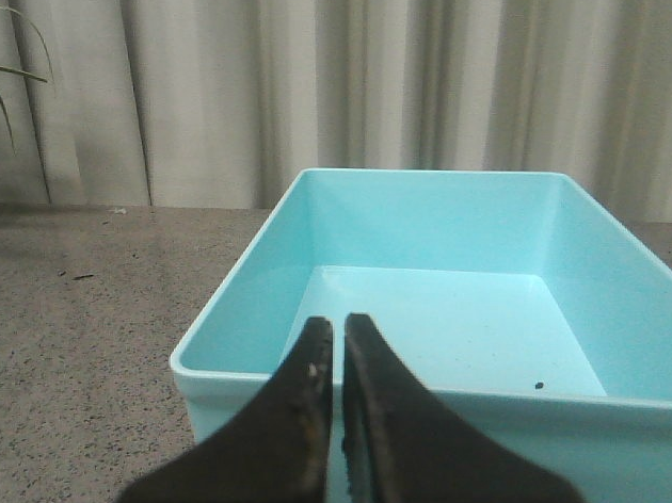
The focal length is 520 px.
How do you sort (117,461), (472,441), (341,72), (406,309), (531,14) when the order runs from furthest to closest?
(341,72)
(531,14)
(406,309)
(117,461)
(472,441)

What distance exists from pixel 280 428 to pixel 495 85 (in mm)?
605

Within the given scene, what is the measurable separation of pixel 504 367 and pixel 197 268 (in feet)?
1.05

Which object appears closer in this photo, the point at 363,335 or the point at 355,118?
the point at 363,335

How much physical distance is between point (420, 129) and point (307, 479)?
0.63 meters

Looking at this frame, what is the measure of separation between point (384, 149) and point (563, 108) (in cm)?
21.6

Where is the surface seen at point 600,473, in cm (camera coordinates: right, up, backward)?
(10.2, -8.6, -20.8)

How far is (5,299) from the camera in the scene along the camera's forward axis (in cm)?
49.2

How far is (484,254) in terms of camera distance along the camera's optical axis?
19.33 inches

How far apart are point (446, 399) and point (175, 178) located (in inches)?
23.06

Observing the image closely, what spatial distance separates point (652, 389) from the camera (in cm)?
28.7

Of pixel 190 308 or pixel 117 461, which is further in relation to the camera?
pixel 190 308

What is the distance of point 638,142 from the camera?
24.70 inches

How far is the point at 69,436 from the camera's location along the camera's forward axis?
13.03 inches

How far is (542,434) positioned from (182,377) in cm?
14.0

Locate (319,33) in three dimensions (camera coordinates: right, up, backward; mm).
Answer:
(-19, 253, -603)

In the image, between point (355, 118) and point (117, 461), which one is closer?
point (117, 461)

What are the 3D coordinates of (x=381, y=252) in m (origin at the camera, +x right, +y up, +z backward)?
(0.044, 0.000, -0.505)

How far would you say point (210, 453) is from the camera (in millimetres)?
62

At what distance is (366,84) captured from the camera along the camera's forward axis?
0.65m

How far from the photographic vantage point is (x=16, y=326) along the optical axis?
44.9 cm

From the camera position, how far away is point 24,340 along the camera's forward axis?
1.411 feet

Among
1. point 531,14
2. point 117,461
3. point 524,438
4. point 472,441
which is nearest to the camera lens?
point 472,441
